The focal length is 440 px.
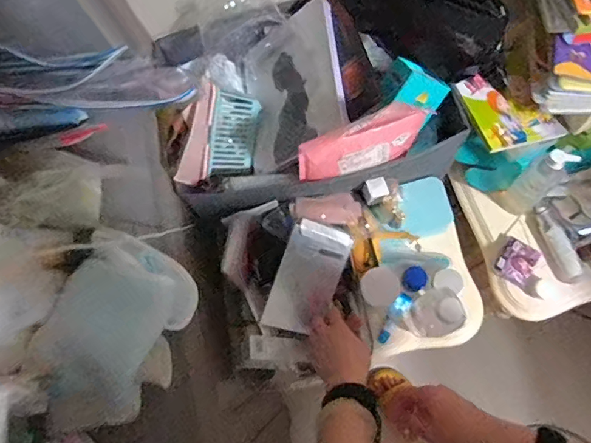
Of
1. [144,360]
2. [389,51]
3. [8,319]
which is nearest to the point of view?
[8,319]

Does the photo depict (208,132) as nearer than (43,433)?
No

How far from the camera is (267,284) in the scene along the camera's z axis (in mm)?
691

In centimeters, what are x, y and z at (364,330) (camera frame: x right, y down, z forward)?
(10.9, 16.9, 69.9)

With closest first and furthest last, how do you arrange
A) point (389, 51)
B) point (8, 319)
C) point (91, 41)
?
point (8, 319) < point (91, 41) < point (389, 51)

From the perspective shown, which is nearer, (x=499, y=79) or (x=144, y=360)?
(x=144, y=360)

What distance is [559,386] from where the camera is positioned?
3.696 ft

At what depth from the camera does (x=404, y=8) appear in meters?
0.610

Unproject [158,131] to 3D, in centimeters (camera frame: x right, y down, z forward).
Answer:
(-19.7, -13.1, 64.7)

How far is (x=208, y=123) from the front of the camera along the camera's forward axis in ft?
2.254

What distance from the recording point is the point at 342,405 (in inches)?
19.11

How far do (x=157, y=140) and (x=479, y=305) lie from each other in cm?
58.4

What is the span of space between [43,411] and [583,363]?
3.801 feet

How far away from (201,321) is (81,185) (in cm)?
25.7

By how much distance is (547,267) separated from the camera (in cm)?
74.5

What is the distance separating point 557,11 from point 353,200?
0.389 meters

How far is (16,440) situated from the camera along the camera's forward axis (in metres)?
0.443

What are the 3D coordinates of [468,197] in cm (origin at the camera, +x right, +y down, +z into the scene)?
(31.6, -4.5, 79.5)

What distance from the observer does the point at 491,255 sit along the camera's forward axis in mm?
765

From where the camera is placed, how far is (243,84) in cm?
77.2

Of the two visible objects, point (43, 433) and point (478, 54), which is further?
point (478, 54)

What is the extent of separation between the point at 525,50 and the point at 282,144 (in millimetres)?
401

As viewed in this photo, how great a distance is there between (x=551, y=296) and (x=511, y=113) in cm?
31.5
